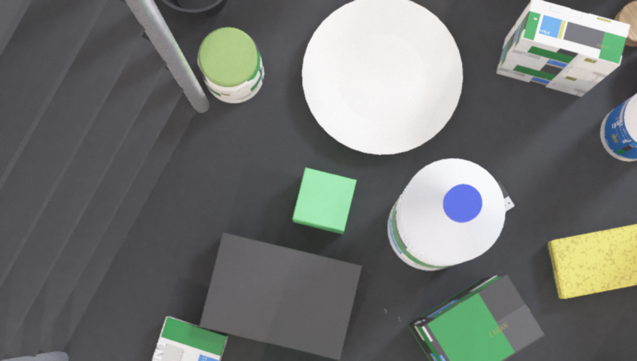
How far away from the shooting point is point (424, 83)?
131.6cm

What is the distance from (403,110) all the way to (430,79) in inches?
1.70

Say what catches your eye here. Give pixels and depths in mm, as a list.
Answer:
- bottle [446, 215]: 1011 mm

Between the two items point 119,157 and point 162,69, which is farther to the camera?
point 119,157

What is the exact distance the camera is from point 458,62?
4.267 feet

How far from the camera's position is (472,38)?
52.16 inches

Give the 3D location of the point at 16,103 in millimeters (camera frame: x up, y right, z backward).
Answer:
(47, -186, -780)

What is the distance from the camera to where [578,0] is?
132.9 centimetres

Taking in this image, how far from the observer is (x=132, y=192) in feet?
4.26

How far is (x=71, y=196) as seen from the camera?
1036 millimetres

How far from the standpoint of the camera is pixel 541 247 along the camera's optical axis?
4.274 feet

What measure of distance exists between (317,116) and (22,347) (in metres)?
0.37

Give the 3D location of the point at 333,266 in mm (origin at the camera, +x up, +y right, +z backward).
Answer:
(-86, 15, -1259)

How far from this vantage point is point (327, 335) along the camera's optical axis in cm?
125.3

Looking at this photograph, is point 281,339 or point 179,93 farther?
point 281,339

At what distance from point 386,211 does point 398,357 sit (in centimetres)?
15.0

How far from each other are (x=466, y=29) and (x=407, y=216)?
0.33m

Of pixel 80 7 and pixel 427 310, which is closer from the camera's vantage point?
pixel 80 7
